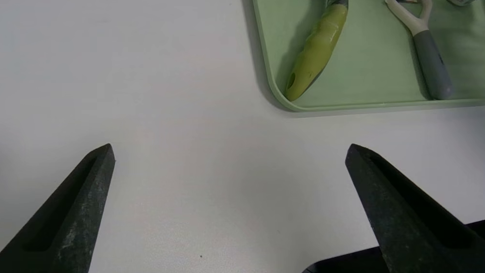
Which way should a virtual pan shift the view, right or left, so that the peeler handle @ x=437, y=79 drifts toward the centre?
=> right
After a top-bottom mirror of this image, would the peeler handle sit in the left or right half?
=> right
